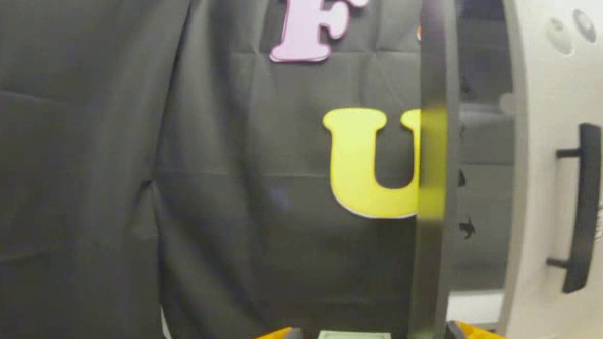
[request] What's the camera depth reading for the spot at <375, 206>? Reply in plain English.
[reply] Seen from the camera, the spot at <375, 206> lies at a depth of 81.2 centimeters.
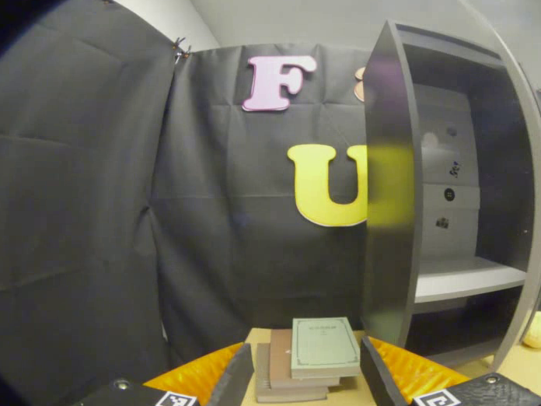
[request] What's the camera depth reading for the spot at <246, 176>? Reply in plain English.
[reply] Seen from the camera, the spot at <246, 176> lies at a depth of 88.0 centimeters.
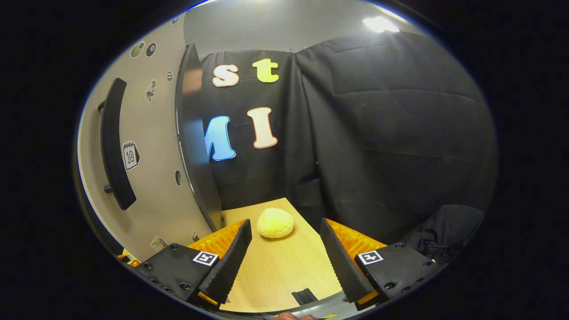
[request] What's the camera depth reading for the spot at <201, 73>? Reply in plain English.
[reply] Seen from the camera, the spot at <201, 73> lies at a depth of 43.4 centimeters.
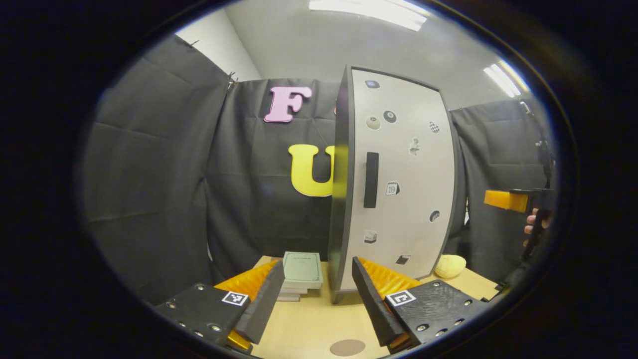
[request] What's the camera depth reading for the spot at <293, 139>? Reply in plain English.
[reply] Seen from the camera, the spot at <293, 139> lies at a depth of 90.3 centimeters.
